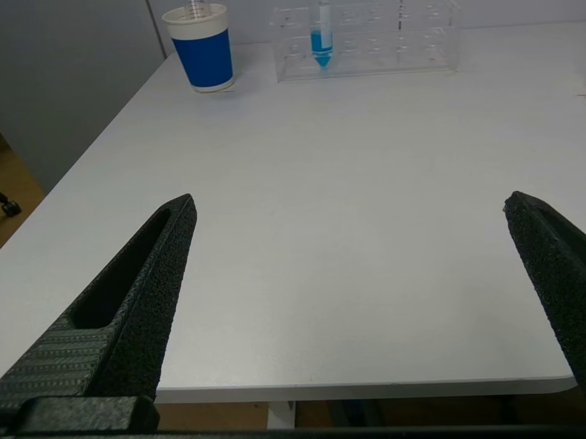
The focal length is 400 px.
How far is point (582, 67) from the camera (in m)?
0.491
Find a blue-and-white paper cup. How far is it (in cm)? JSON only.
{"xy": [199, 34], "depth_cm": 46.3}
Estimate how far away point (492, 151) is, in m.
0.367
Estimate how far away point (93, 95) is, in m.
0.800
